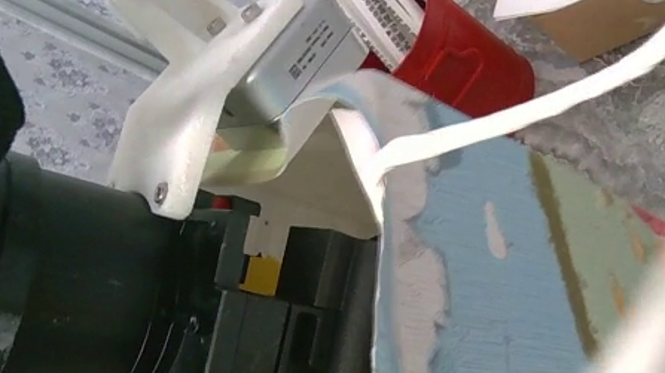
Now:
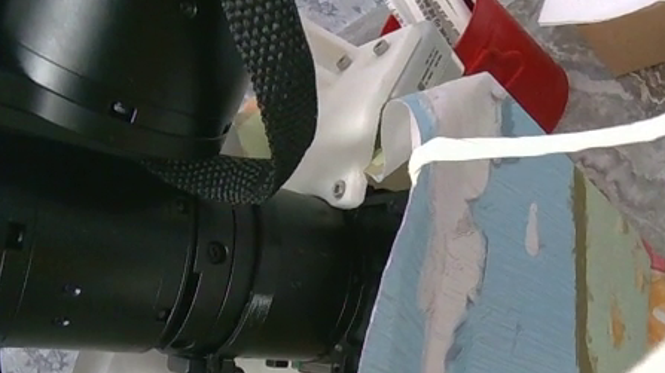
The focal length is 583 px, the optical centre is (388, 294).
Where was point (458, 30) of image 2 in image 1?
[415, 32]
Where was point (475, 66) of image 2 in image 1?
[431, 68]
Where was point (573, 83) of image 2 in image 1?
[539, 73]
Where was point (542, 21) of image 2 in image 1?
[497, 15]
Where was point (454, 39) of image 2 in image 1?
[412, 42]
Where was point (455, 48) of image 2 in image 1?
[409, 50]
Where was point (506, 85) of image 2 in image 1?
[468, 83]
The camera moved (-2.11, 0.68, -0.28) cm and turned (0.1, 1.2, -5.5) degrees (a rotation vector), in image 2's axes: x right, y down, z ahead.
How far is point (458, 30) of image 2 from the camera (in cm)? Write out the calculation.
Same point in image 1: (415, 32)
Lens distortion: small
Corrected for the turn = (415, 32) rotated by (-0.1, -1.2, 5.5) degrees = (428, 37)
Parallax in x = 428 - 458 = -30 px
Pixels from centre = 428 - 388 = 40 px
Depth = (focal length * move right - pixels from centre * move ahead) / parallax = (583 * (-2.11) - 40 * (-0.28)) / (-30) = (-1230.13 - (-11.2)) / (-30) = -1218.93 / (-30) = 40.6 cm
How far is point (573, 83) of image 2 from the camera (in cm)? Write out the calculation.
Same point in image 1: (539, 73)
Lens distortion: small
Corrected for the turn = (539, 73) rotated by (-0.1, -1.2, 5.5) degrees = (546, 90)
Parallax in x = 546 - 573 = -27 px
Pixels from centre = 546 - 388 = 158 px
Depth = (focal length * move right - pixels from centre * move ahead) / parallax = (583 * (-2.11) - 158 * (-0.28)) / (-27) = (-1230.13 - (-44.24)) / (-27) = -1185.89 / (-27) = 43.9 cm
